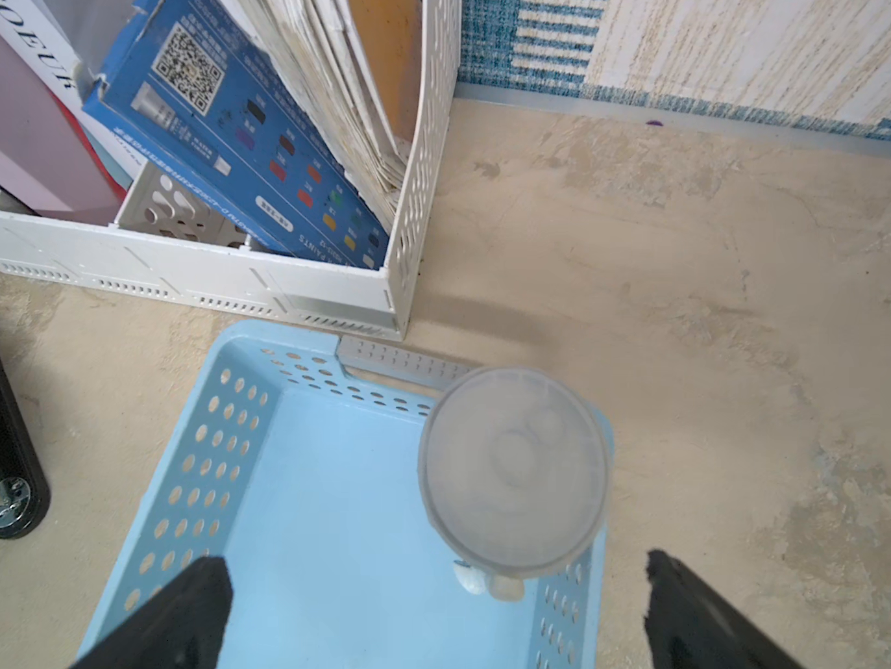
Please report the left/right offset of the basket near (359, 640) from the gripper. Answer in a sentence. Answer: Laterally, the basket near (359, 640) lies away from the gripper tips by 0.047 meters left.
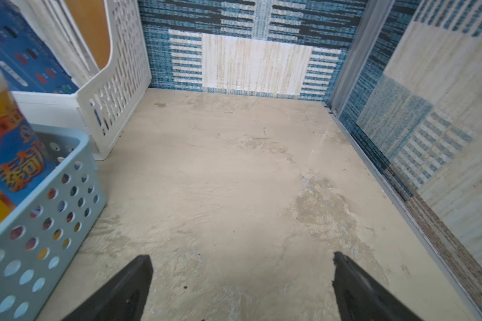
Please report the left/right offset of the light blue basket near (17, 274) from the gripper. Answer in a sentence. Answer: Laterally, the light blue basket near (17, 274) lies away from the gripper tips by 0.155 meters left.
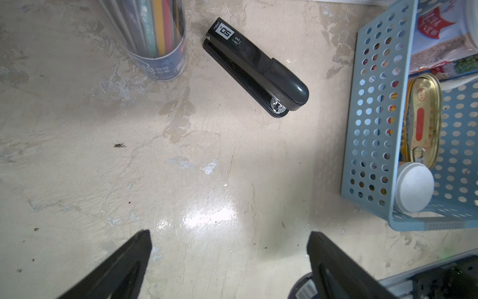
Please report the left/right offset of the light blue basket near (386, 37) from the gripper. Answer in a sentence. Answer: Laterally, the light blue basket near (386, 37) lies away from the gripper tips by 0.216 meters right.
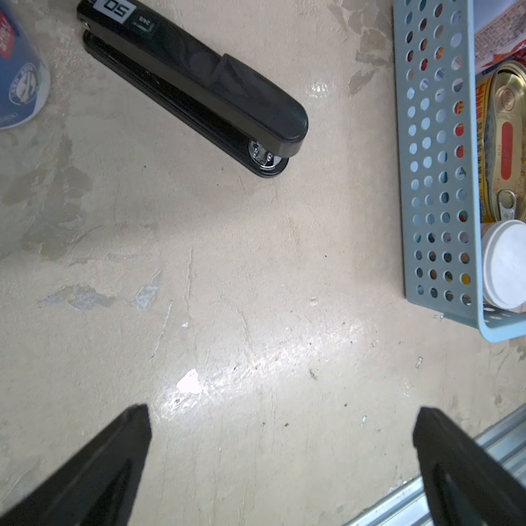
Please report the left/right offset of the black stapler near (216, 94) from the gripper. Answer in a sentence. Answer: Laterally, the black stapler near (216, 94) lies away from the gripper tips by 0.041 meters left.
